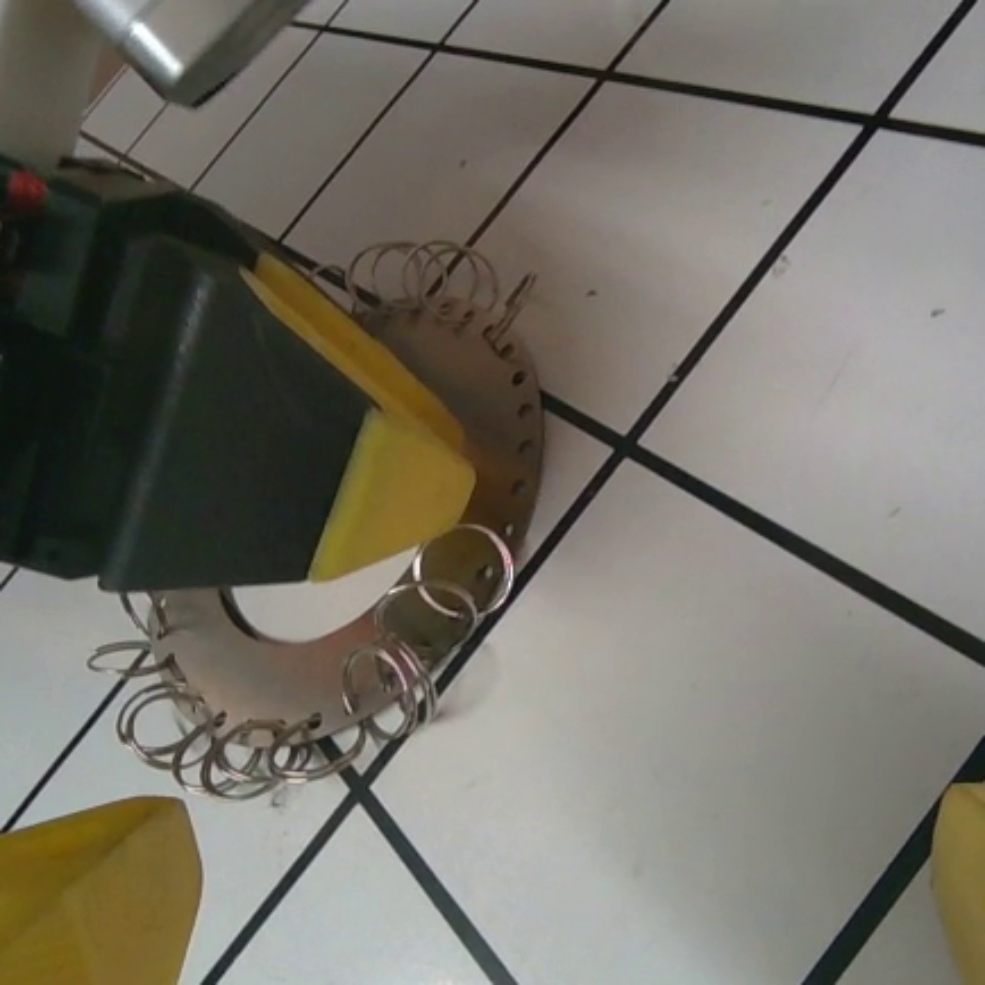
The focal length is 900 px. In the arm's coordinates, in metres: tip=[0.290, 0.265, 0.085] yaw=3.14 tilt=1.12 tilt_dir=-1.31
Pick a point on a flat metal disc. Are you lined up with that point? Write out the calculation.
Flat metal disc: at (516, 443)
Going straight down, the gripper lands at: (779, 936)
Error right in the image ~ -0.047 m
Error up in the image ~ 0.116 m
Image right, in the arm's axes = (cos(yaw), sin(yaw)) = (cos(3.14), sin(3.14)) = (-1.000, 0.002)
Image up, in the arm's axes = (-sin(yaw), cos(yaw)) = (-0.002, -1.000)
Move = error right * image right + error up * image up = -0.047 * (-1.000, 0.002) + 0.116 * (-0.002, -1.000) = (0.047, -0.116) m
Target = tip + move = (0.290, 0.265) + (0.047, -0.116) = (0.337, 0.149) m
Length of the move = sqrt(0.047**2 + (-0.116)**2) = 0.125 m
Lined up (within 0.02 m)? 0.125 >= 0.02, so no
